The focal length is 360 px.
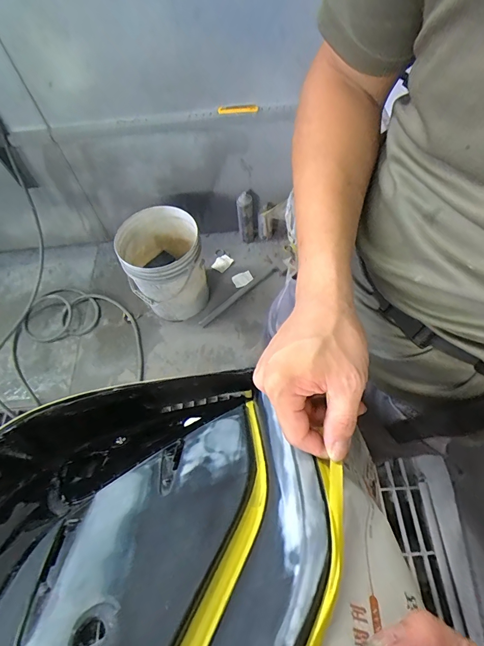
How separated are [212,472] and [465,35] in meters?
0.334

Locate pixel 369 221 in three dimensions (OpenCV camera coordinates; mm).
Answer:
(120, -96, 338)

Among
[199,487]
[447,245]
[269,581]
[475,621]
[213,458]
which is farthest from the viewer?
[475,621]

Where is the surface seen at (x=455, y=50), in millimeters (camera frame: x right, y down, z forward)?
(117, -150, 196)

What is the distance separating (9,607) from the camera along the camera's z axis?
23.4 cm

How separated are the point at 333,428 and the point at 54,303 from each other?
1.452 metres

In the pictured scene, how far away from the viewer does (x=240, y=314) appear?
147.6 cm

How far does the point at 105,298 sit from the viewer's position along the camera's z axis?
1.457 metres

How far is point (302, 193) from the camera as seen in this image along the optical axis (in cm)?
32.8

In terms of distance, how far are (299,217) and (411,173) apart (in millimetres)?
94

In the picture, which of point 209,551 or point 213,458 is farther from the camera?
point 213,458

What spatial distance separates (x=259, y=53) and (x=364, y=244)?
1270 mm

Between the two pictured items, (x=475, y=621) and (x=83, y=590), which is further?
(x=475, y=621)

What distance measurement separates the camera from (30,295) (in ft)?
4.748

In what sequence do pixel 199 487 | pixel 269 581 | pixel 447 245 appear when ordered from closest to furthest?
pixel 269 581, pixel 447 245, pixel 199 487

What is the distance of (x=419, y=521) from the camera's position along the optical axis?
3.556 feet

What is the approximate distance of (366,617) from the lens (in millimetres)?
213

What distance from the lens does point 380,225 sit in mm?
321

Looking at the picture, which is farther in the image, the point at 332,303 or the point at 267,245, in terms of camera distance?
the point at 267,245

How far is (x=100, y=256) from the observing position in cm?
159.7

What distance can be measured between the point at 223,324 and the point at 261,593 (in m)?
1.243

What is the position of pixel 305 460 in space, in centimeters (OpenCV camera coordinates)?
(4.8, 10.4, 27.2)

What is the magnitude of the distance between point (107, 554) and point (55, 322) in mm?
1334
